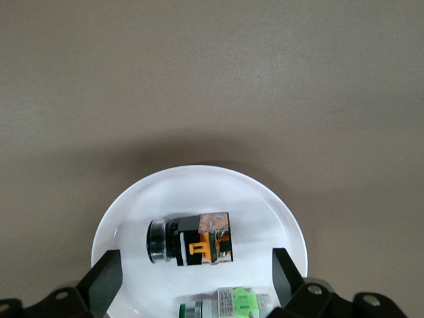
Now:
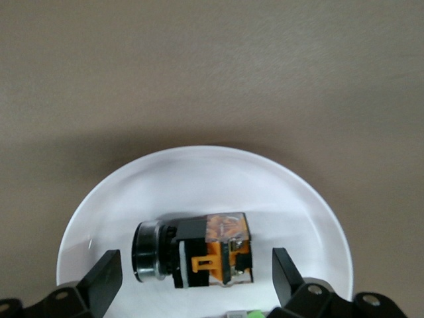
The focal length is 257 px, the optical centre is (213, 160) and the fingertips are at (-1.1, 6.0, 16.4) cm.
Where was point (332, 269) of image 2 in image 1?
[293, 252]
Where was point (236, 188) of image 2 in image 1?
[221, 194]
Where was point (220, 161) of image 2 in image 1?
[210, 175]
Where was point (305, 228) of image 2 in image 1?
[273, 222]
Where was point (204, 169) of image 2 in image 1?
[198, 181]
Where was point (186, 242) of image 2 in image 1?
[185, 233]
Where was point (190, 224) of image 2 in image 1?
[188, 221]
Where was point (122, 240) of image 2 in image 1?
[139, 234]
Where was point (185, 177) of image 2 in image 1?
[184, 187]
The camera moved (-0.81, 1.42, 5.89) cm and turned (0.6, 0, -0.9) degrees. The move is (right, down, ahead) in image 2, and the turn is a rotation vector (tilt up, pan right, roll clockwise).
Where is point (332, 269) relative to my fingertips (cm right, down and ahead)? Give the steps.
Match in image 1: (293, 252)
Lens distortion: small
With the camera's turn undone = (293, 252) rotated by (-0.6, 0, 0.9) degrees = (292, 256)
Disparity in x = 292 - 332 = -40 px
Pixels from centre = 292 - 213 = 79 px
Depth = (focal length * move right - pixels from centre * move ahead) / disparity = (257 * (-0.81) - 79 * 5.89) / (-40) = (-208.17 - 465.31) / (-40) = -673.48 / (-40) = 16.8 cm
Right of the camera ≈ 7.9 cm
Down from the camera ≈ 7.3 cm
Offset = (right, down, depth) - fingertips = (7.9, 7.3, 16.8) - (-1.1, 6.0, 16.4) = (9.0, 1.3, 0.4) cm
Between the fingers? no
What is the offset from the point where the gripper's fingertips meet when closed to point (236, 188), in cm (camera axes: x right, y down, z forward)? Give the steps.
Match in image 1: (221, 194)
Lens distortion: small
With the camera's turn undone = (221, 194) rotated by (-0.6, 0, 0.9) degrees = (220, 197)
Disparity in x = 220 - 236 = -16 px
Pixels from centre = 220 - 213 = 7 px
Depth = (focal length * move right - pixels from centre * move ahead) / disparity = (257 * (-0.81) - 7 * 5.89) / (-16) = (-208.17 - 41.23) / (-16) = -249.4 / (-16) = 15.6 cm
Right of the camera = (x - centre x) * depth / focal length = (236 - 213) * 15.6 / 257 = 1.4 cm
Down from the camera = (y - centre y) * depth / focal length = (188 - 160) * 15.6 / 257 = 1.7 cm
Offset = (right, down, depth) - fingertips = (1.4, 1.7, 15.6) - (-1.1, 6.0, 16.4) = (2.5, -4.3, -0.8) cm
Between the fingers? no
